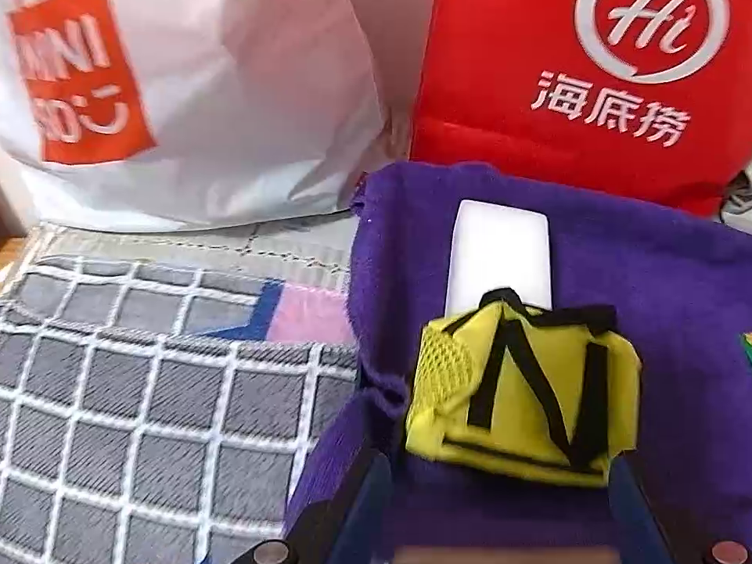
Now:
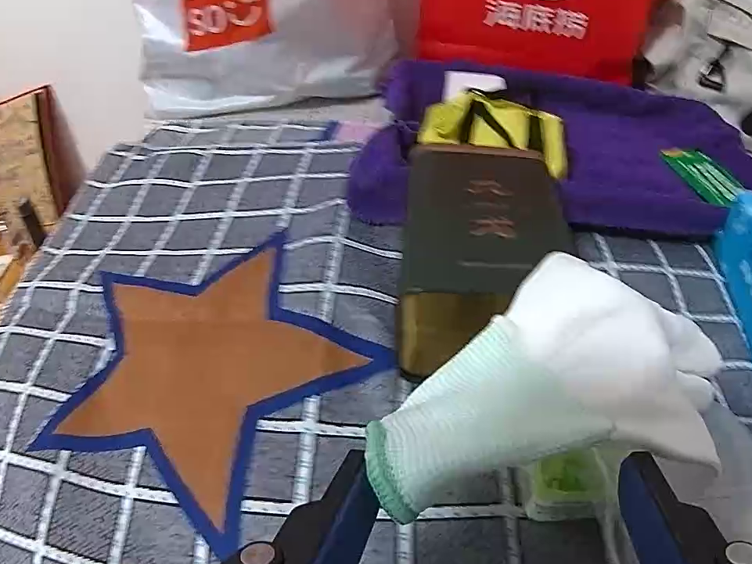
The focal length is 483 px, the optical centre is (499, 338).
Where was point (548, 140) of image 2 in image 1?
[615, 411]
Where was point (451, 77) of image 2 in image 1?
[463, 216]
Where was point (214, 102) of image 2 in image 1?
[103, 218]
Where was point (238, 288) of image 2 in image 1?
out of view
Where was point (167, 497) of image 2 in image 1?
out of view
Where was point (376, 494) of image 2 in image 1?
on the gripper
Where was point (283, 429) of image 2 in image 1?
out of view
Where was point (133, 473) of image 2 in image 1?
out of view
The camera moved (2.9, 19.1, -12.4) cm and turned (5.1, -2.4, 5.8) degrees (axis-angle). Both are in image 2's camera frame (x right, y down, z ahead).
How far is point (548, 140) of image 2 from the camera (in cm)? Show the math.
Same point in image 1: (615, 411)
Lens distortion: too large to triangulate
Estimated depth ≈ 33.0 cm
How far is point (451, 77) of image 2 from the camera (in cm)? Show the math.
Same point in image 1: (463, 216)
Lens distortion: too large to triangulate
Estimated depth ≈ 38.0 cm
